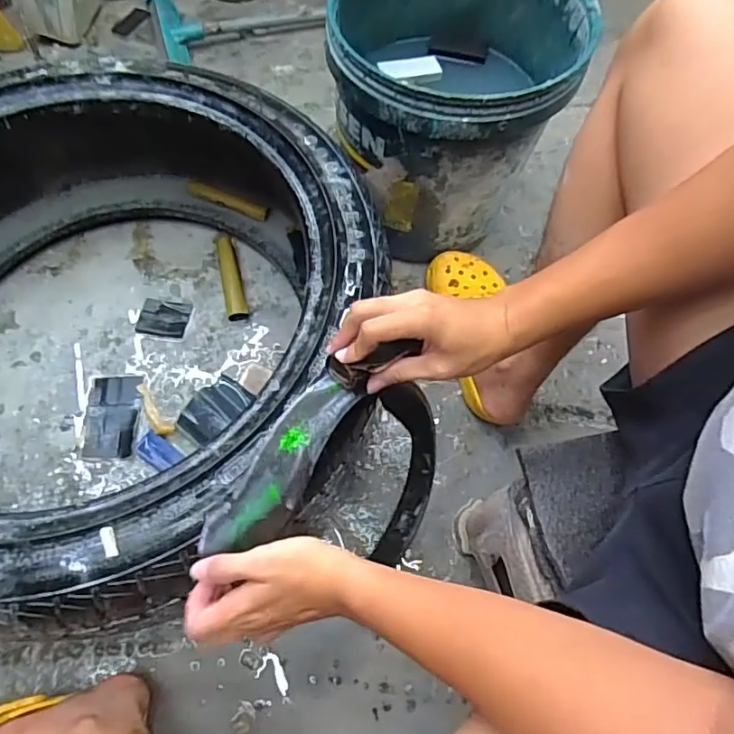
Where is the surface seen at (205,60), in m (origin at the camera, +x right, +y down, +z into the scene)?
(-0.329, -0.619, 1.055)

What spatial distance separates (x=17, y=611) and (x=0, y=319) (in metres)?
0.530

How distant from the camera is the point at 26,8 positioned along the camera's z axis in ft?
3.196

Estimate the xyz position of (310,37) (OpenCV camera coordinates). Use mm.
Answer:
(-119, -669, 1079)

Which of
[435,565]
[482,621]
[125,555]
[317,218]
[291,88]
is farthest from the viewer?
[291,88]

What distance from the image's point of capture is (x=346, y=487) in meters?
0.696

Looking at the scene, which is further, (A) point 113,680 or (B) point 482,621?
(A) point 113,680

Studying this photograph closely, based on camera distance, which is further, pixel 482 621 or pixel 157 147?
pixel 157 147

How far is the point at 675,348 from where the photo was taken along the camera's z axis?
0.435 m

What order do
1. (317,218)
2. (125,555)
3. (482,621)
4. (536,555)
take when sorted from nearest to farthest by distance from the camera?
(482,621), (125,555), (536,555), (317,218)

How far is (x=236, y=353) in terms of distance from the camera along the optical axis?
30.05 inches

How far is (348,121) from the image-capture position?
679 millimetres

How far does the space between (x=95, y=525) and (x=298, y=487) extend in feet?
0.548

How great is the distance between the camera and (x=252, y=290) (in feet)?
2.680

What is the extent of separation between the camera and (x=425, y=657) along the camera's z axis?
0.328 metres

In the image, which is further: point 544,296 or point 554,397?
point 554,397

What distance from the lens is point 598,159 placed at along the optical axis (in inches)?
19.56

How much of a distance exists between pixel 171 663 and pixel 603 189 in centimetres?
65.1

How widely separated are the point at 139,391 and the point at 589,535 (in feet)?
1.864

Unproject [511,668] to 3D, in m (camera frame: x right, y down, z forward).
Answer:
(0.073, 0.156, 0.296)

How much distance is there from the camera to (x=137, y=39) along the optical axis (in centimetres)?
106.1

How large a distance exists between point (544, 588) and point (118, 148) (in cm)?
77.8

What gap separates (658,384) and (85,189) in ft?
2.734
